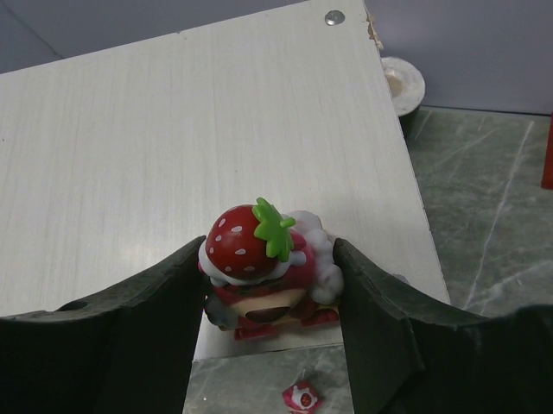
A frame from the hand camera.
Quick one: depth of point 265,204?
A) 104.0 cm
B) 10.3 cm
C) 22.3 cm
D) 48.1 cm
B) 10.3 cm
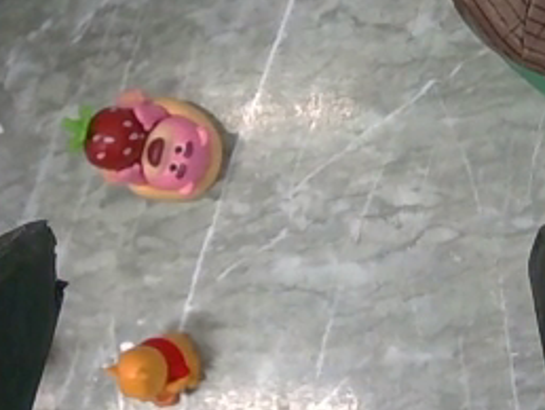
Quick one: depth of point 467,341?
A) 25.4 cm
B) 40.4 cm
B) 40.4 cm
